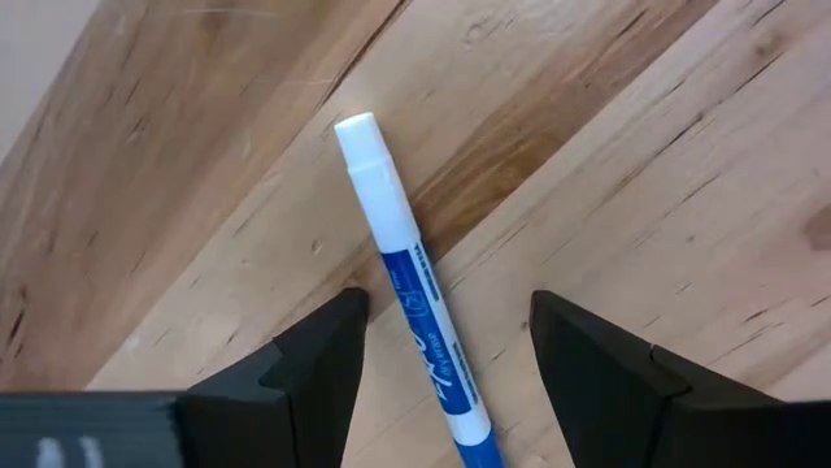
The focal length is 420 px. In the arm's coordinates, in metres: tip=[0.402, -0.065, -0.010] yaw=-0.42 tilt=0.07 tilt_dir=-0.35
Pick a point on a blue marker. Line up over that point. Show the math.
Blue marker: at (418, 312)
Where the gripper would land: (457, 310)
Gap right in the picture: about -0.011 m
Gap up in the picture: about 0.013 m
Picture right, in the arm's axes = (cos(yaw), sin(yaw)) = (cos(-0.42), sin(-0.42)) = (0.913, -0.408)
Picture up, in the arm's axes = (-sin(yaw), cos(yaw)) = (0.408, 0.913)
Move = gap right * picture right + gap up * picture up = -0.011 * (0.913, -0.408) + 0.013 * (0.408, 0.913) = (-0.005, 0.016) m
Target = tip + move = (0.402, -0.065) + (-0.005, 0.016) = (0.397, -0.049) m
Distance to move = sqrt((-0.005)^2 + 0.016^2) = 0.017 m
Lined up already (within 0.02 m)? 0.017 < 0.02, so yes
